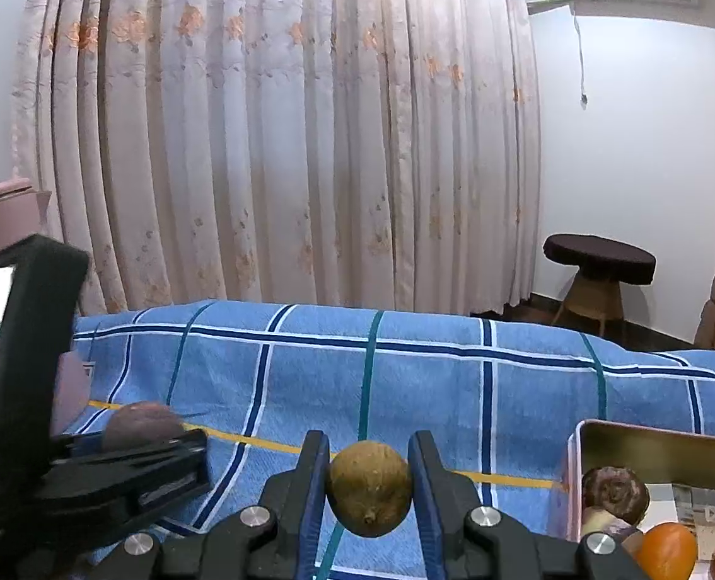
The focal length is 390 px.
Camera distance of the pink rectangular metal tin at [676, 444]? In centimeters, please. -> Roughly 15.4 cm from the viewpoint.
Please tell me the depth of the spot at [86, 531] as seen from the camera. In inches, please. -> The camera is 2.9 in from the spot at [86, 531].
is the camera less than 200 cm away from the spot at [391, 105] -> Yes.
